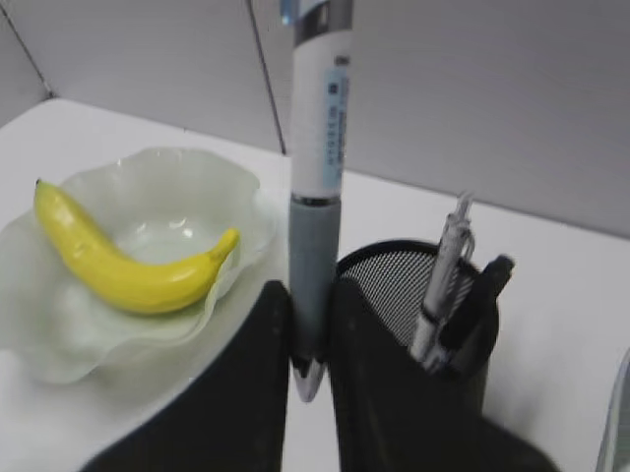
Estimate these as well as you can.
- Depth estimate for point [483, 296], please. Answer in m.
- Approx. 0.177 meters.
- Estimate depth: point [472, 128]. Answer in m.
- Approx. 0.367 meters.
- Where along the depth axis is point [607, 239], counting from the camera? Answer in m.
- Approx. 0.353 meters.
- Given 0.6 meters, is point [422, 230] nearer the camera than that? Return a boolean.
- True
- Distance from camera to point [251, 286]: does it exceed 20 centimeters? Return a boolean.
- True
